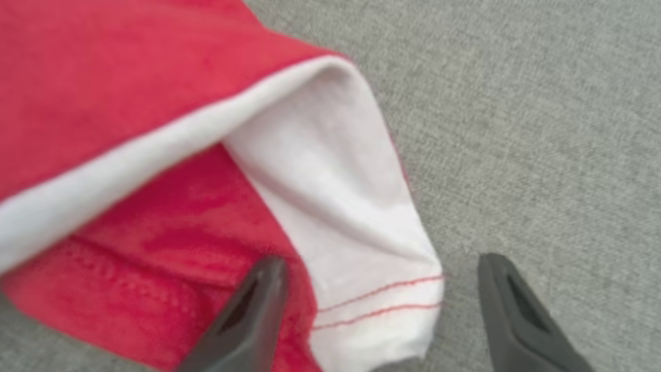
Find the distance between the surface at [561, 287] and the camera. Round it. Spell it out. -> eleven centimetres
need distance the surface at [291, 365] to the surface at [561, 287]
Round it. Spell it out. -> six centimetres
Not the pixel distance, the real one: how far is the surface at [141, 310] from the surface at [364, 327]? Round it. Spell it out. -> four centimetres
Estimate depth: the surface at [141, 310]. Round it. Spell it out. -> ten centimetres
Any idea how far the surface at [474, 167] is from the surface at [104, 308]? Round it. Spell it out. -> nine centimetres
What's the distance to the surface at [104, 308] from the camera position? Round it. Spell it out. -> ten centimetres
Give me the depth of the surface at [364, 327]. Round it. Spell it out. -> nine centimetres
